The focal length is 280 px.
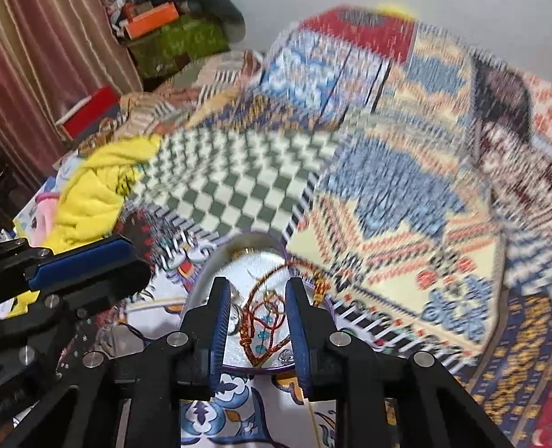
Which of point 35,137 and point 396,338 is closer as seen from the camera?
point 396,338

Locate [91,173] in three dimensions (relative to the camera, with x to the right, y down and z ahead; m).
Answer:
(-0.329, -0.091, 0.413)

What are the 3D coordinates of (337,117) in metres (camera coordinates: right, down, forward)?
(0.101, -0.168, 0.413)

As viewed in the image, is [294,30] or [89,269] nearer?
[89,269]

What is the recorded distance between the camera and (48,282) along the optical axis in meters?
0.102

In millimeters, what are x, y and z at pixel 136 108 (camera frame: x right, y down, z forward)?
(-455, -384, 776)

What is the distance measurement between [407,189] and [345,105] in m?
0.279

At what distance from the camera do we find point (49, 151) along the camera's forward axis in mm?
1190

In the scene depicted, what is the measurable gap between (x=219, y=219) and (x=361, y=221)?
0.122 m

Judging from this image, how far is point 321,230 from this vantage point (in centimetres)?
21.0

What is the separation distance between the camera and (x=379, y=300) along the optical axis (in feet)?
0.556

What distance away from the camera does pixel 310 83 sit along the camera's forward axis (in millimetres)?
443

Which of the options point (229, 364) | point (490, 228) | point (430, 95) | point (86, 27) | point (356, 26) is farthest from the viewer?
point (86, 27)

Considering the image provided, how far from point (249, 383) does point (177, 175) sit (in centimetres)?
24.4

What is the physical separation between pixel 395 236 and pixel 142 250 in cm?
22.4

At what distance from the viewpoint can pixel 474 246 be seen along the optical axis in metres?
0.176

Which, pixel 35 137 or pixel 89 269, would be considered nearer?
pixel 89 269

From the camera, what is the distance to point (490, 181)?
0.303 meters

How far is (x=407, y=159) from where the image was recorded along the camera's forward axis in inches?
9.94

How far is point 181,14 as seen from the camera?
3.596 feet

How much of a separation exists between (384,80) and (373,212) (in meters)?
0.371

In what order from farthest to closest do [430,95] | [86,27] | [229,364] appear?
1. [86,27]
2. [430,95]
3. [229,364]

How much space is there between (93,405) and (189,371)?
0.030m
